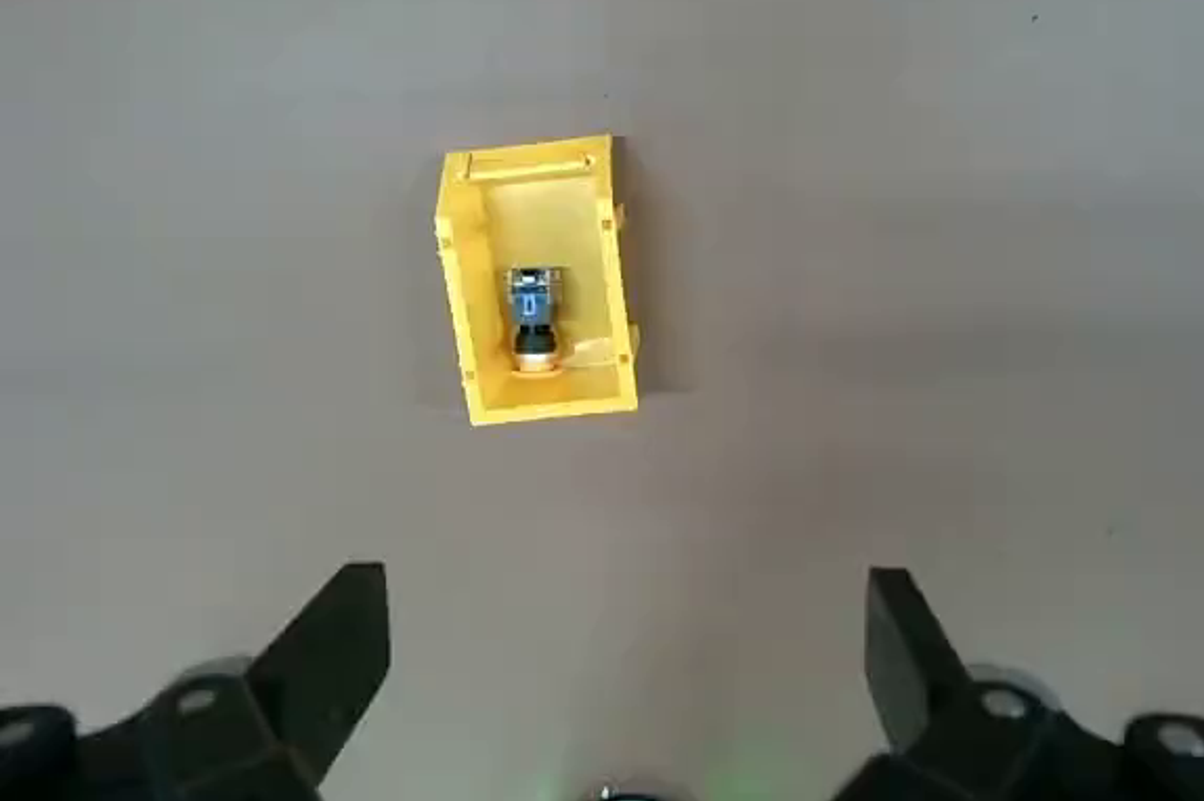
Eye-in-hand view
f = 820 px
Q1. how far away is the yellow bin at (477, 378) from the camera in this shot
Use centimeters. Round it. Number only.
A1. 53

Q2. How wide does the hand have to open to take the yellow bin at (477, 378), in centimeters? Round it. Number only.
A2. 11

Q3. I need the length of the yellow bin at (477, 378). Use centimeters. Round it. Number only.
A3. 19

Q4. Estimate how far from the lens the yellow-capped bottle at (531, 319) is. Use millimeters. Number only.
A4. 561

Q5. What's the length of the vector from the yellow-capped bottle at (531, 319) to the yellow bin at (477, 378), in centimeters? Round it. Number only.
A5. 6

